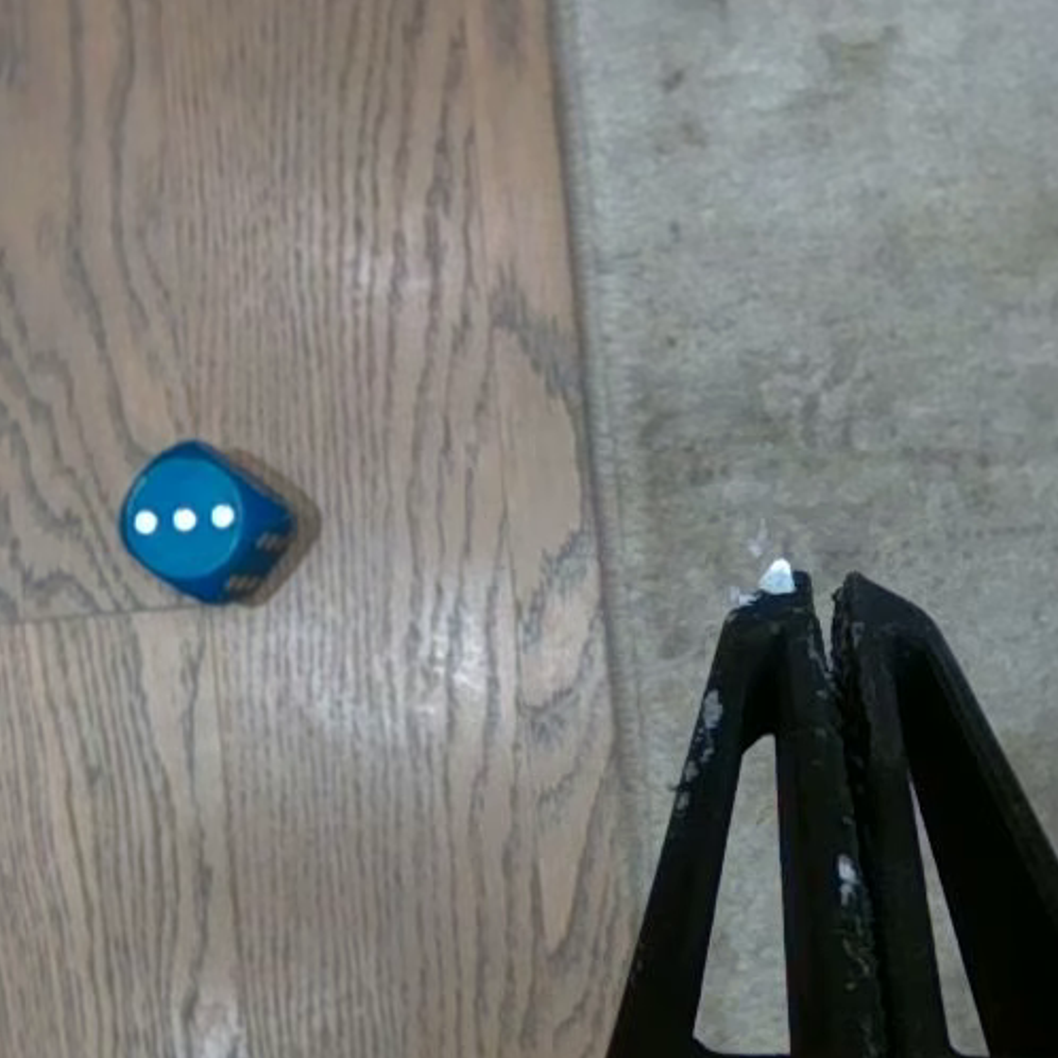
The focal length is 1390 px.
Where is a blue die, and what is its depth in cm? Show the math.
Pixel: (209, 530)
Edges: (137, 475), (267, 574)
Apparent span = sqrt((267 - 137)^2 + (574 - 475)^2) = 163 px
Actual span ≈ 5.9 cm
Distance = focal length * actual span / apparent span = 1390 * 5.9 / 163 = 50.3 cm
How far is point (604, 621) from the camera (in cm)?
56.6
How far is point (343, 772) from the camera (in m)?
0.57
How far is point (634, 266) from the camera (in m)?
0.56
